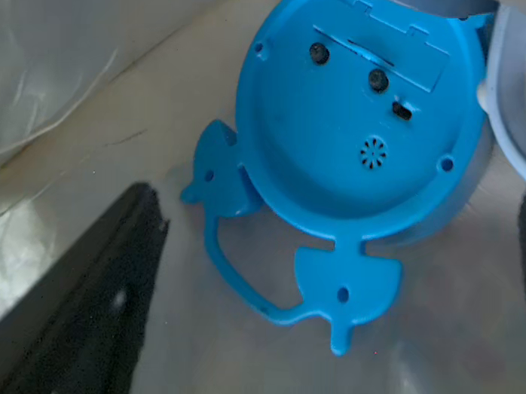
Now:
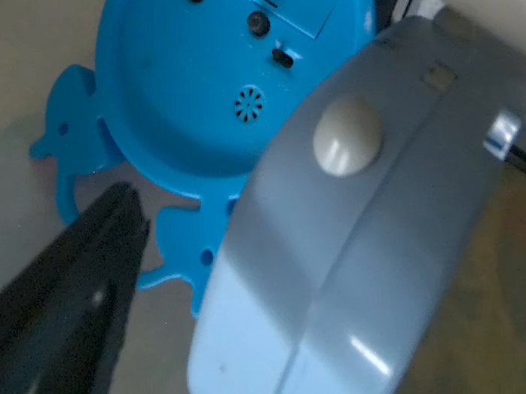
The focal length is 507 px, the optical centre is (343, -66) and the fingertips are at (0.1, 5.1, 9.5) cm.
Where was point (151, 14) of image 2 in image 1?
[282, 75]
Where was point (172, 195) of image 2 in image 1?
[309, 236]
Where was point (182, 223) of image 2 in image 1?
[318, 262]
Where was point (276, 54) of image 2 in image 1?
[395, 107]
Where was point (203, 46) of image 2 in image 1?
[329, 101]
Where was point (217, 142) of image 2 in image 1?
[346, 187]
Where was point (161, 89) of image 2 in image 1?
[293, 140]
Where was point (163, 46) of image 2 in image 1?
[294, 102]
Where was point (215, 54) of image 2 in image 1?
[339, 108]
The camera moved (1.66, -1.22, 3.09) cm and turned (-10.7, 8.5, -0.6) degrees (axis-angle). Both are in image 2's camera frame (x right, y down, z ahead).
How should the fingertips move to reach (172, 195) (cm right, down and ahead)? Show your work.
Match in image 1: (309, 236)
Lens distortion: small
Without the rotation = (309, 236) rotated by (10.7, -8.5, 0.6) degrees = (236, 123)
Shift in y = 123 - 195 = -72 px
Pixels from centre = 123 - (-66) = 189 px
Depth = (focal length · move down - pixels from centre · move ahead) / shift = (507 · (-1.22) - 189 · 3.09) / (-72) = (-618.54 - 584.01) / (-72) = -1202.55 / (-72) = 16.7 cm
Right of the camera ≈ -5.6 cm
Down from the camera ≈ 8.0 cm
Offset = (right, down, depth) - fingertips = (-5.6, 8.0, 16.7) - (0.1, 5.1, 9.5) = (-5.7, 2.9, 7.2) cm
Between the fingers? no
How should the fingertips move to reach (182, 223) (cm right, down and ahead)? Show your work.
Match in image 1: (318, 262)
Lens distortion: small
Without the rotation = (318, 262) rotated by (10.7, -8.5, 0.6) degrees = (245, 145)
Shift in y = 145 - 223 = -78 px
Pixels from centre = 145 - (-66) = 211 px
Depth = (focal length · move down - pixels from centre · move ahead) / shift = (507 · (-1.22) - 211 · 3.09) / (-78) = (-618.54 - 651.99) / (-78) = -1270.53 / (-78) = 16.3 cm
Right of the camera ≈ -5.2 cm
Down from the camera ≈ 8.7 cm
Offset = (right, down, depth) - fingertips = (-5.2, 8.7, 16.3) - (0.1, 5.1, 9.5) = (-5.3, 3.6, 6.8) cm
Between the fingers? no
